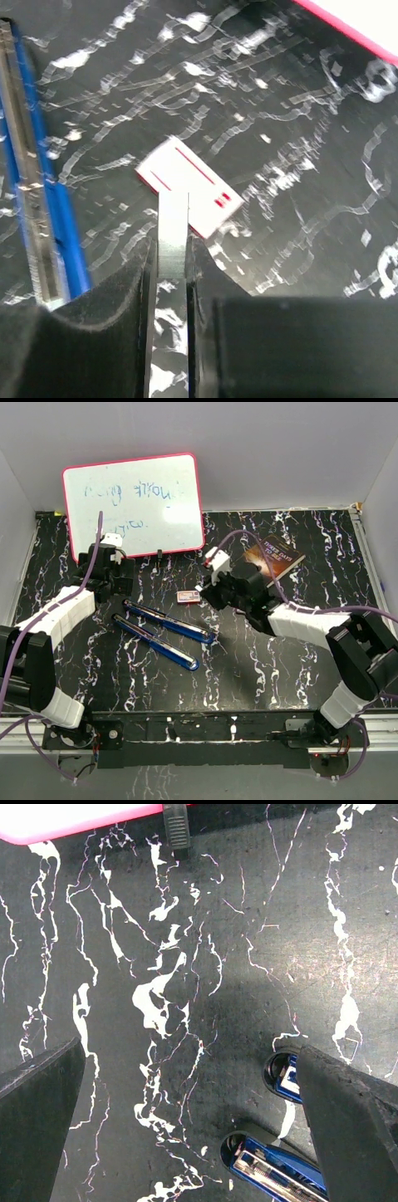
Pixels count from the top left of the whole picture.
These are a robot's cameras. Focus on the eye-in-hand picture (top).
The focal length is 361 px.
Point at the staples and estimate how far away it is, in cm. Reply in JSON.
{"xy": [172, 230], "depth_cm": 14.7}
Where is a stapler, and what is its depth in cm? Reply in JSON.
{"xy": [28, 166], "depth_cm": 24.2}
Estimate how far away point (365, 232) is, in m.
0.257
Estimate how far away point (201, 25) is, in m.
0.305
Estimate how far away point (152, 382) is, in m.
0.228
